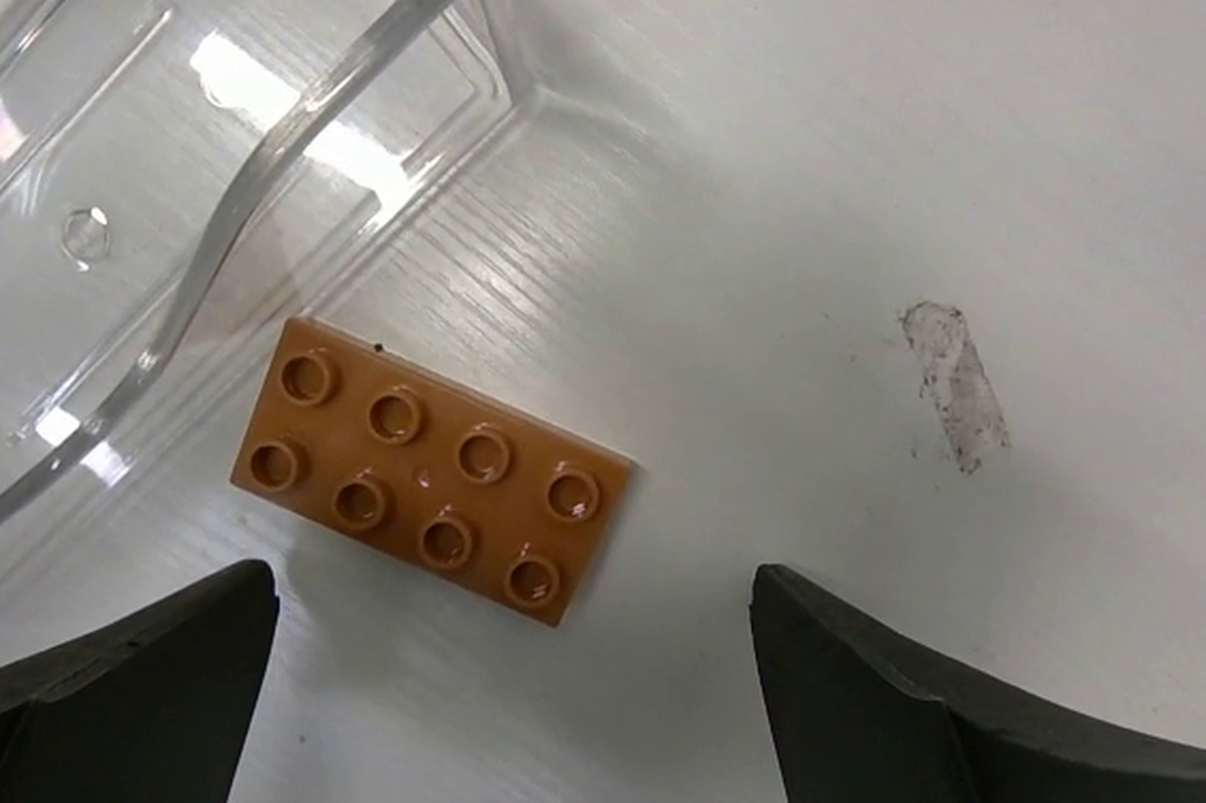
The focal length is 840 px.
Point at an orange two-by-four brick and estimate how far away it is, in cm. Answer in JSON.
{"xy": [434, 496], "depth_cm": 14.6}
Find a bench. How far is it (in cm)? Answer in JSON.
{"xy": [803, 182], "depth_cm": 13.6}
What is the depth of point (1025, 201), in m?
0.134
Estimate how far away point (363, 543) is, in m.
0.155
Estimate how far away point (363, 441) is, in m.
0.145
